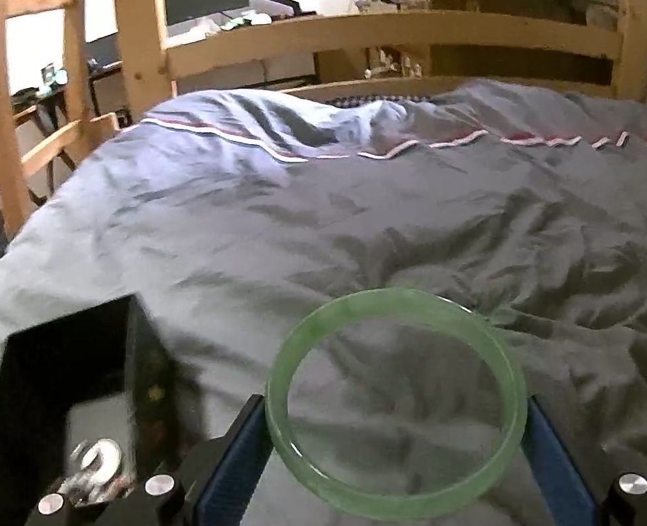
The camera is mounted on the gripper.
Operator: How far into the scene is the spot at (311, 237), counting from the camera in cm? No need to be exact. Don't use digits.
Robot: thirty-six centimetres
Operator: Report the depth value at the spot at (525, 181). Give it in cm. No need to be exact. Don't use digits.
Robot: thirty-seven centimetres
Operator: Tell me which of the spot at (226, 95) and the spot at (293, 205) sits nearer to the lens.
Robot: the spot at (293, 205)
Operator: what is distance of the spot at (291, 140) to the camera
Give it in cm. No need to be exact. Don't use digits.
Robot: fifty-four centimetres
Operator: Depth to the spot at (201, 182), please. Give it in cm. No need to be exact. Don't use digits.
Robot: forty-five centimetres
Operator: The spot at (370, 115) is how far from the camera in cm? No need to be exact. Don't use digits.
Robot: sixty centimetres
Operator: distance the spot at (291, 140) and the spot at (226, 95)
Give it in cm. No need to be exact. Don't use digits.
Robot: thirteen centimetres
